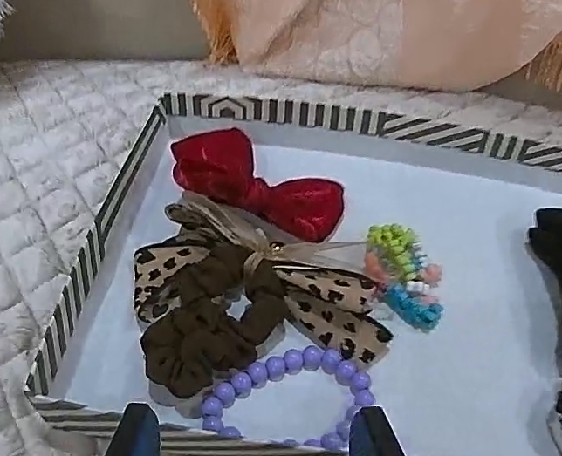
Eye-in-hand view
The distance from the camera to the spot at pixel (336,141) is 35.8 cm.
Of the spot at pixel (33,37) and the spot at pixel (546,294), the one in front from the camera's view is the spot at pixel (546,294).
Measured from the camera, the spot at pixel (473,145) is 34.5 cm away.
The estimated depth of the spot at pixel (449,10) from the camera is 39.4 cm.
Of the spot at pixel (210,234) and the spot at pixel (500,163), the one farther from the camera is the spot at pixel (500,163).
